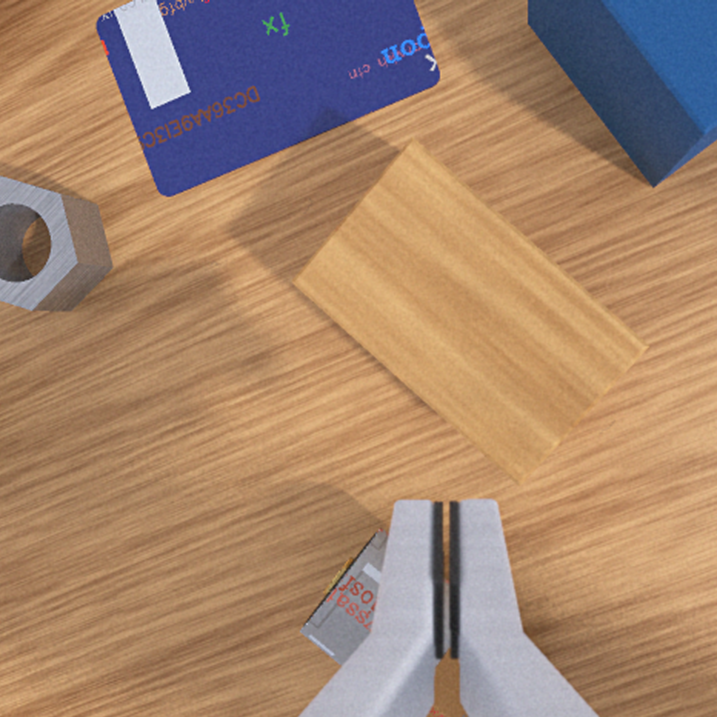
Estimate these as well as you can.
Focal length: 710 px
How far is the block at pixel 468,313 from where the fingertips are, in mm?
63
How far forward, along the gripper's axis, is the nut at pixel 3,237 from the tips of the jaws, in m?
0.108
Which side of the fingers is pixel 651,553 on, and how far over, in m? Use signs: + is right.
0.056
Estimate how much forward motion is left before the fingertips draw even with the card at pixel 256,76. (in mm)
132
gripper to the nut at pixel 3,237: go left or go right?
left
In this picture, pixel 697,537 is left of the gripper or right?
right
